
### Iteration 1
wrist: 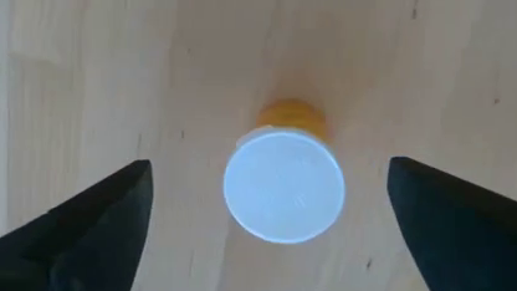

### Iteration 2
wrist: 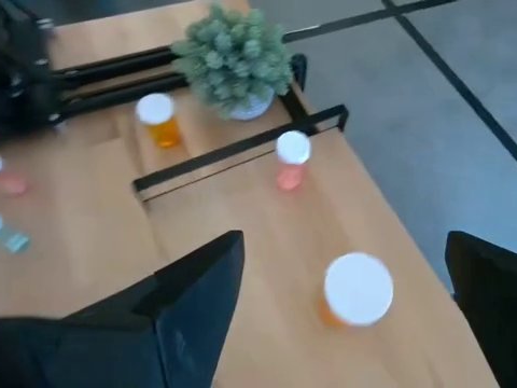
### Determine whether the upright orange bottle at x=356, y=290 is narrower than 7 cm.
yes

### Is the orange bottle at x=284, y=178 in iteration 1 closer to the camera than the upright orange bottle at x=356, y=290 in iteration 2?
yes

